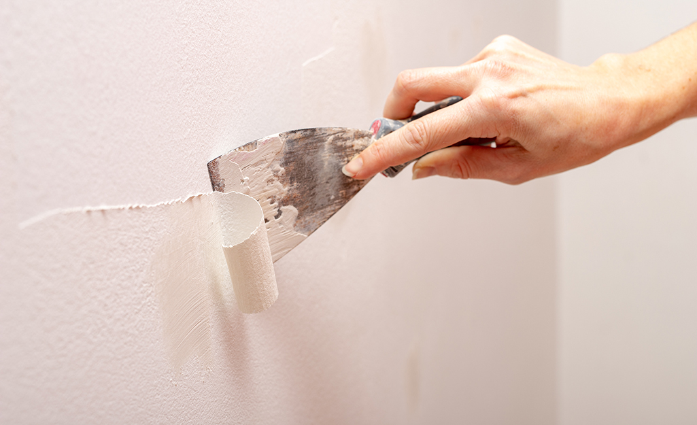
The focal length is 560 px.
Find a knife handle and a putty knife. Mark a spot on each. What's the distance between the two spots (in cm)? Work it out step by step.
Knife handle: at (396, 124), depth ≈ 37.4 cm
Putty knife: at (302, 175), depth ≈ 32.4 cm
Gap across the image ≈ 7.0 cm
Depth gap = 37.4 − 32.4 = 5.0 cm
Distance = √(gap across the image² + depth gap²) = √(7.0² + 5.0²) = 8.6 cm
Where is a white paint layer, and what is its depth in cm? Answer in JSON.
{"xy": [247, 252], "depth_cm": 28.8}
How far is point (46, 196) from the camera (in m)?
0.229
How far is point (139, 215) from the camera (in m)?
0.263
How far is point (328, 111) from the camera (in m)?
0.395
